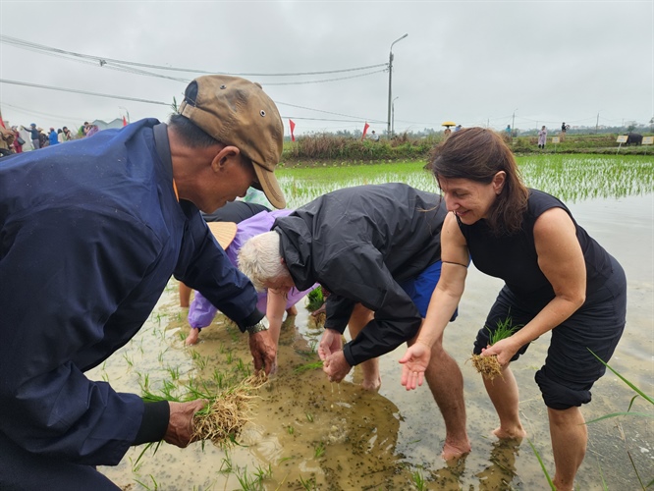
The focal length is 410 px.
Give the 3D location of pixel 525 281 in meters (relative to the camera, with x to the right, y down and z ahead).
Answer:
(0.94, 0.17, 1.92)

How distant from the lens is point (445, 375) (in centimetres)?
239

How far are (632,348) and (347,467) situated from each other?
2.77 meters

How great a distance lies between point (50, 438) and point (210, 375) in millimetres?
2179

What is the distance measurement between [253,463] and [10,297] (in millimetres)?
1828

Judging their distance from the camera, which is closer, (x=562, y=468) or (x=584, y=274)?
(x=584, y=274)

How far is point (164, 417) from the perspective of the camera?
1.41 m

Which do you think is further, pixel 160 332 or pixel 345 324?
pixel 160 332

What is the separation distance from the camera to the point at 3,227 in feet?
3.56

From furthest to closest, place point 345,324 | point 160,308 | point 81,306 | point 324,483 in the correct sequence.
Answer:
point 160,308 > point 345,324 > point 324,483 > point 81,306

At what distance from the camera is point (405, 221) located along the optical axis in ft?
8.36

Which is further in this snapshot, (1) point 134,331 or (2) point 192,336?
(2) point 192,336

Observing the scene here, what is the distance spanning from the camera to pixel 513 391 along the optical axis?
2.48 metres

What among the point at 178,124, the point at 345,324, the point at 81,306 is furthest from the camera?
the point at 345,324

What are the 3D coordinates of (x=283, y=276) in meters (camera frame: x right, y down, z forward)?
(-0.26, 0.18, 2.37)

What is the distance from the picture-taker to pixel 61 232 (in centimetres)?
106

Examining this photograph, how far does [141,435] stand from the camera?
4.42 feet

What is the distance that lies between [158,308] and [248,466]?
2794mm

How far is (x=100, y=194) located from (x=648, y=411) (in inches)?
141

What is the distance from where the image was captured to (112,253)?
114 cm

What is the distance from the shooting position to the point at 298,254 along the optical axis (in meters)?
2.26

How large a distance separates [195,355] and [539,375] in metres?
2.70

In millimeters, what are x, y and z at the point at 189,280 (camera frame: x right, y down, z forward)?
(-726, 183, 2137)
